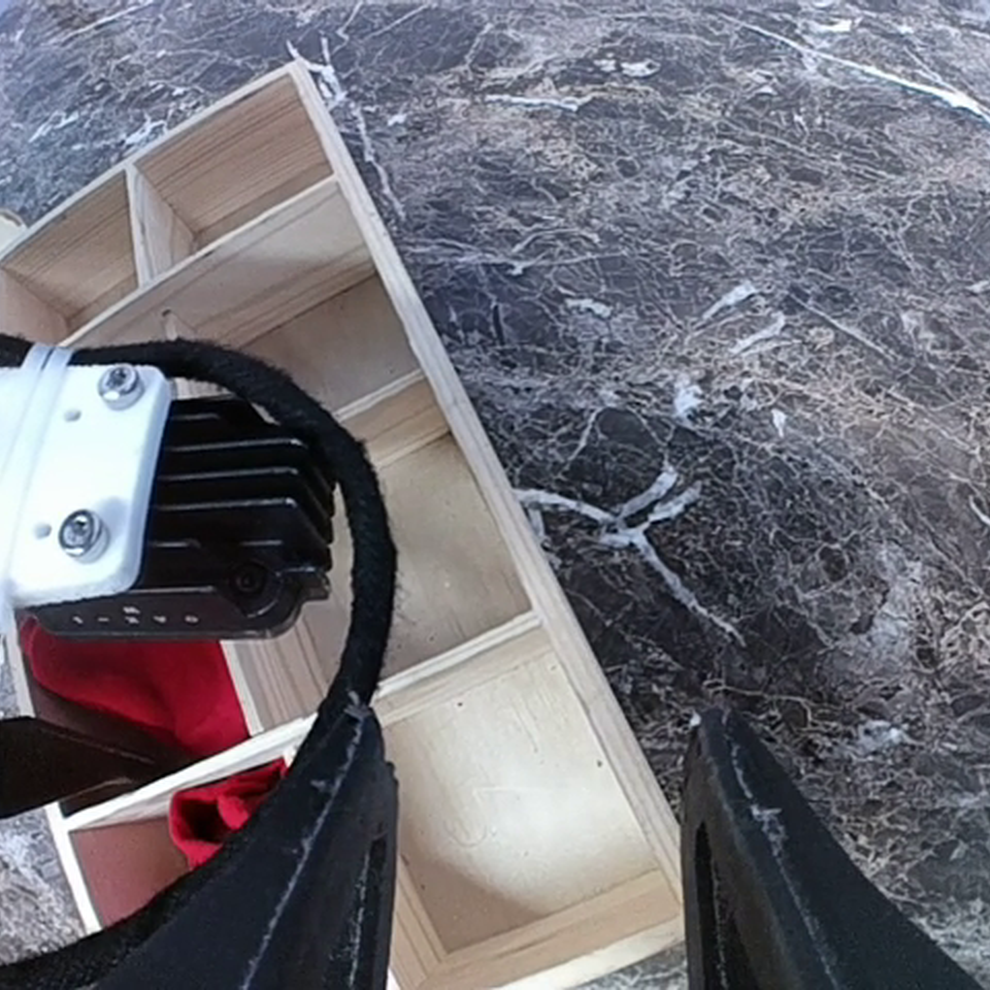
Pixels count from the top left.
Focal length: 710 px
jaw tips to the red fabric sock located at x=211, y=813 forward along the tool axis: 33 millimetres
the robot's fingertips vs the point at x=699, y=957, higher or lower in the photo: higher
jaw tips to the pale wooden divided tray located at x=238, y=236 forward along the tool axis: 166 millimetres
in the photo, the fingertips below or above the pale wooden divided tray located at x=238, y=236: below
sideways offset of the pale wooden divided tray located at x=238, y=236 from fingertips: left by 99 millimetres
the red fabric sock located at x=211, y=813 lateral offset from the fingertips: left by 85 millimetres
